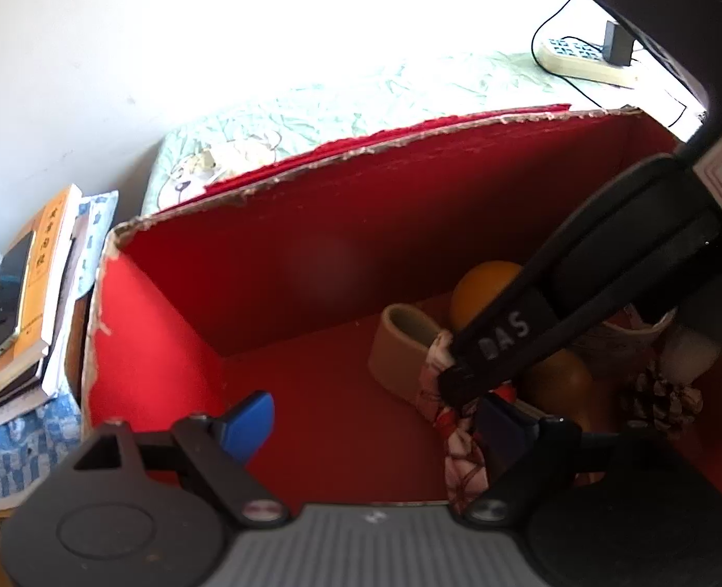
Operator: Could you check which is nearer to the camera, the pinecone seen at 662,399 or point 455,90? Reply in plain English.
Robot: the pinecone seen at 662,399
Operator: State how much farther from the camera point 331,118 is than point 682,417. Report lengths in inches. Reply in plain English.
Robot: Roughly 10.3 inches.
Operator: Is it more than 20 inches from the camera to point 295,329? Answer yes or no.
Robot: No
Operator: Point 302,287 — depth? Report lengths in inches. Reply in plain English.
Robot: The camera is 8.4 inches from point 302,287.
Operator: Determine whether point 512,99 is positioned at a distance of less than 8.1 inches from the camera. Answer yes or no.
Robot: No
